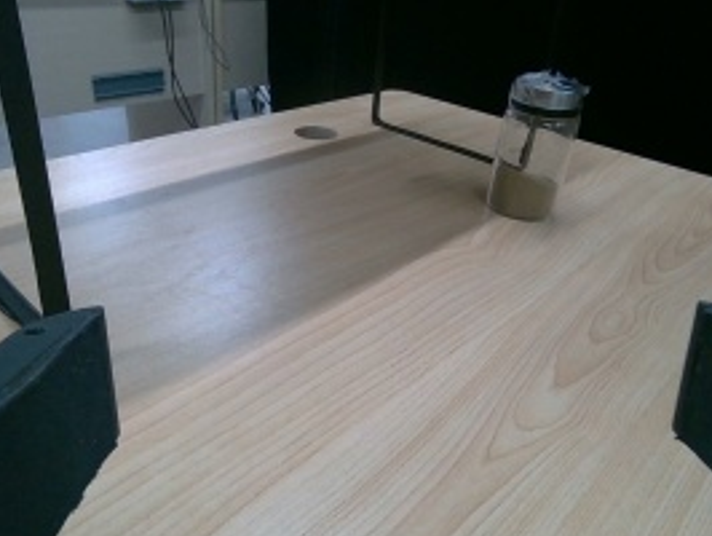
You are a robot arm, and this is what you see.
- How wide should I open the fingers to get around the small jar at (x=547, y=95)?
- 57 mm
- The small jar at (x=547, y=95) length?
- 118 mm
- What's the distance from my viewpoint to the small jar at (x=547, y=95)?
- 457 mm
